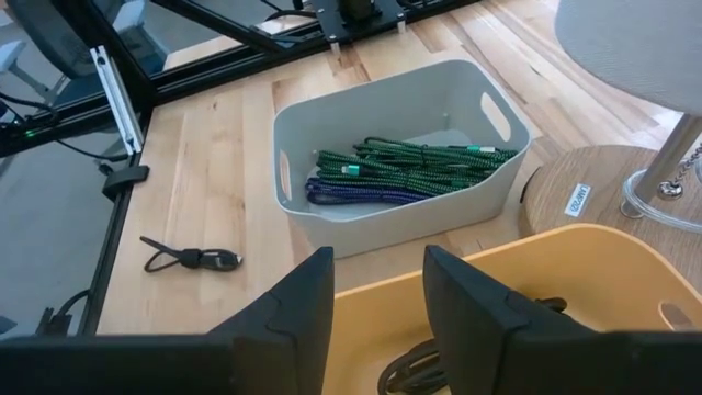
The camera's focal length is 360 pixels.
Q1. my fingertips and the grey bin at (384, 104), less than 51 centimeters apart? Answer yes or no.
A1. yes

